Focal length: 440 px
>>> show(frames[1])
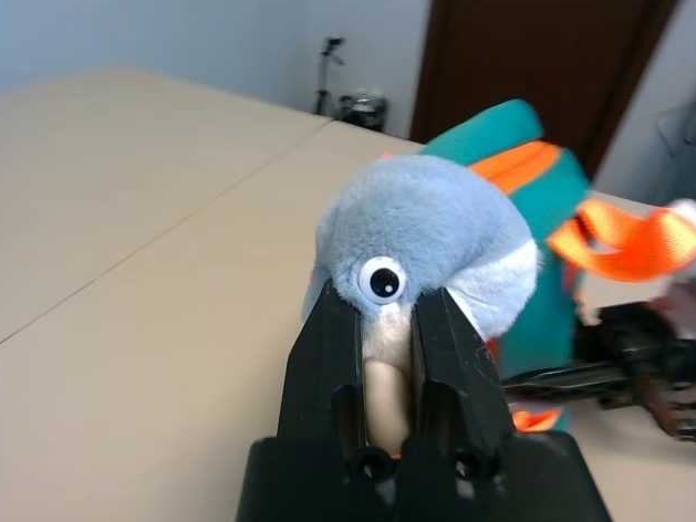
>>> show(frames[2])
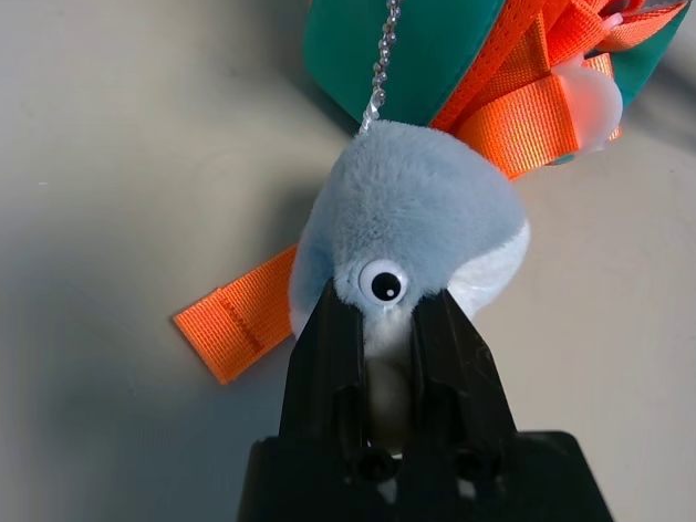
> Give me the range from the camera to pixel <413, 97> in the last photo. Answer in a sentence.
The camera sees pixel <413, 97> in the last photo at a depth of 16.5 cm.
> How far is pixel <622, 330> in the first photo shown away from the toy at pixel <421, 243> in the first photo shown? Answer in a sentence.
A string stretched from pixel <622, 330> in the first photo shown to the toy at pixel <421, 243> in the first photo shown would measure 23.3 cm.
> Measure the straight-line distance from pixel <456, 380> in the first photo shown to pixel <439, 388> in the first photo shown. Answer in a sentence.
A straight line from pixel <456, 380> in the first photo shown to pixel <439, 388> in the first photo shown would be 0.3 cm long.
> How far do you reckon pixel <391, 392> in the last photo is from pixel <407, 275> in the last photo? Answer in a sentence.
The segment joining pixel <391, 392> in the last photo and pixel <407, 275> in the last photo has a length of 2.6 cm.
